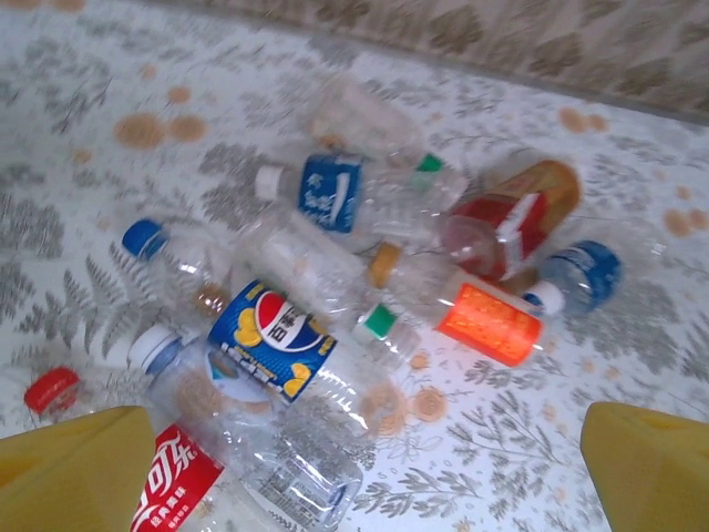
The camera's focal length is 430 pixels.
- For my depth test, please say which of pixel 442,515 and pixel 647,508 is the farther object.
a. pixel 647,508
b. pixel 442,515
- b
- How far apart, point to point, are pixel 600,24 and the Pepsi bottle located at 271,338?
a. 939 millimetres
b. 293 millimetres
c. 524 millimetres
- c
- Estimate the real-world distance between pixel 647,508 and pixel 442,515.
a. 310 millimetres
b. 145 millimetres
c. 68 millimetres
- a
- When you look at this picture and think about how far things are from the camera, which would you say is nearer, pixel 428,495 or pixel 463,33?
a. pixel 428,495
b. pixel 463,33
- a
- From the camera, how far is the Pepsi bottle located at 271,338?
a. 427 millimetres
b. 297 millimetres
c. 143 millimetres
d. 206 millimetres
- b
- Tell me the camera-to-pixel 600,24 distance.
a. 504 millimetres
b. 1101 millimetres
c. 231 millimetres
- a
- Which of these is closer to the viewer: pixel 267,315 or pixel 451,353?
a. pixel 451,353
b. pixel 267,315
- b
